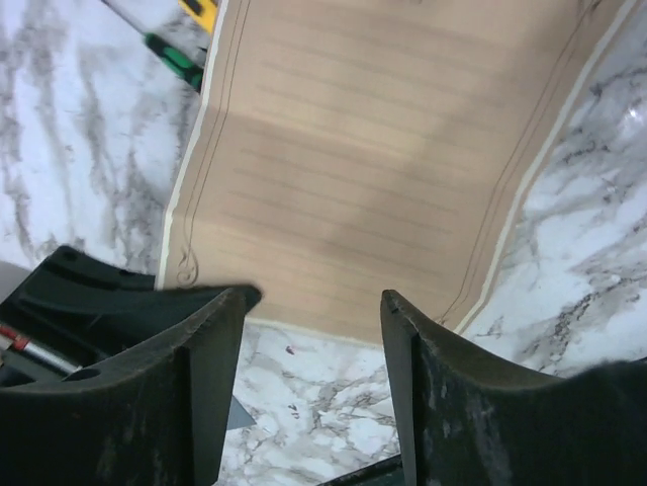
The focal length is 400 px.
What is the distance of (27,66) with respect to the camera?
0.34 metres

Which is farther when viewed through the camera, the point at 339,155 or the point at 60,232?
the point at 60,232

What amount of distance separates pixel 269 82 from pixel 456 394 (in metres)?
0.19

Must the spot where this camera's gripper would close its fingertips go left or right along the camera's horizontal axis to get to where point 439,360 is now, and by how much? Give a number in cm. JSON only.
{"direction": "right", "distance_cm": 2.9}

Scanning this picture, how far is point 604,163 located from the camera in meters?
0.20

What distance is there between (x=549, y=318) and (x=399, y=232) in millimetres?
111

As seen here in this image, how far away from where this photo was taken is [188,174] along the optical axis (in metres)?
0.22

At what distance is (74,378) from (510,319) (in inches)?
9.74

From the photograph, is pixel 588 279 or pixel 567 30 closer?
pixel 567 30

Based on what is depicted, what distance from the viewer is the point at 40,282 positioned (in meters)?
0.21

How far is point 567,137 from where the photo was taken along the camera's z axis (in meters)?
0.20

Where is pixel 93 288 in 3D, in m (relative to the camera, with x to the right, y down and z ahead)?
(-0.131, 0.024, 0.221)

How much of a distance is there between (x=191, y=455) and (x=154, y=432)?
0.02 m

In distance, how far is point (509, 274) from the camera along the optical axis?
24.2 centimetres

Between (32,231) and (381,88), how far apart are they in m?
0.46

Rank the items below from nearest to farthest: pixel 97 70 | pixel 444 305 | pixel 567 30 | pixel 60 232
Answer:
pixel 567 30 < pixel 444 305 < pixel 97 70 < pixel 60 232

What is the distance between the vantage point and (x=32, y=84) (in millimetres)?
346

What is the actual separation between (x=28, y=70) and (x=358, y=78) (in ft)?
1.03

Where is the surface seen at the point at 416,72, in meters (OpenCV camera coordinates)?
(0.046, -0.089, 0.203)

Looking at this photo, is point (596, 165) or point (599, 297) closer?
point (596, 165)

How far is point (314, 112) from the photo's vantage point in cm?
21.4

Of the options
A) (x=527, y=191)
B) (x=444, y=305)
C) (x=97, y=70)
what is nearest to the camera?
(x=527, y=191)

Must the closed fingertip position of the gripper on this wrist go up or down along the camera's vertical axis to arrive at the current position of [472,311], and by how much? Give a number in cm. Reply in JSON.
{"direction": "down", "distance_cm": 2.2}

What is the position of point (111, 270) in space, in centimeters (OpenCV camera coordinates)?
(-13.0, 1.5, 23.7)

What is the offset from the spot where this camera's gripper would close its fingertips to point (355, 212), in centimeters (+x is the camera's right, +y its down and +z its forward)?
(2.2, -3.9, 7.8)

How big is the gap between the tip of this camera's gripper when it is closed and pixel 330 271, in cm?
8.9

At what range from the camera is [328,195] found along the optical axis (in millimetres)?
225
